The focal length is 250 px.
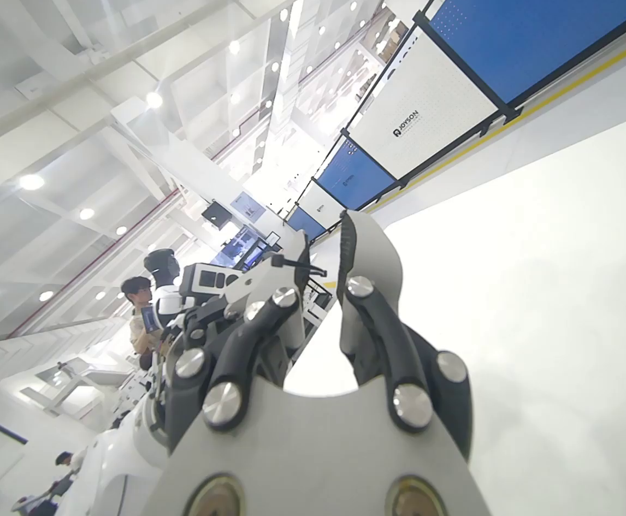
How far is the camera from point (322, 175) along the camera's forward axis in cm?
379.6

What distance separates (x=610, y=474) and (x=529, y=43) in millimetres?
2431

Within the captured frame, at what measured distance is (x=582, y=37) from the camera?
1213mm

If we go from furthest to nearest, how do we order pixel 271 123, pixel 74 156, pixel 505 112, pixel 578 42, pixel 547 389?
pixel 271 123 > pixel 74 156 > pixel 505 112 > pixel 578 42 > pixel 547 389

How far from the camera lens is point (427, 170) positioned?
2726 millimetres

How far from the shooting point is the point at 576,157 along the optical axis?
0.886 ft

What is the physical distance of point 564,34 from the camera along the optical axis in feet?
4.09

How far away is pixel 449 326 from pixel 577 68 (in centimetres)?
253.0

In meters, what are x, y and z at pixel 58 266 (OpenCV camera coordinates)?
(-4.083, 0.076, 4.479)

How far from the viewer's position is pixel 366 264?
0.10 metres

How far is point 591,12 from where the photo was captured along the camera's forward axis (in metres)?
1.11

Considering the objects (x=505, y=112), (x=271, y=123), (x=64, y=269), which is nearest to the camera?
(x=505, y=112)

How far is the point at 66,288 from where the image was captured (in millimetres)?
4667

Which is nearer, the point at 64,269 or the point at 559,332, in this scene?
the point at 559,332

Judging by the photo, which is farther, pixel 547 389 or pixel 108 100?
pixel 108 100

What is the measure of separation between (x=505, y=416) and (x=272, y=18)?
5.91 m

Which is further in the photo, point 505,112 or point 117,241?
point 117,241

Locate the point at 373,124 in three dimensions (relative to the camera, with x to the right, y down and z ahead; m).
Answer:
(0.711, -1.550, 2.582)

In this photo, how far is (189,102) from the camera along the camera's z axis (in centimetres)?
411.6

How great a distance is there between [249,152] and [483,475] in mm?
6662

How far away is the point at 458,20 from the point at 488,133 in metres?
0.98

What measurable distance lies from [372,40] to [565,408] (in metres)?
7.57

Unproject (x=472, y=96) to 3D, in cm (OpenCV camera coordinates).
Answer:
(139.3, -140.8, 182.4)
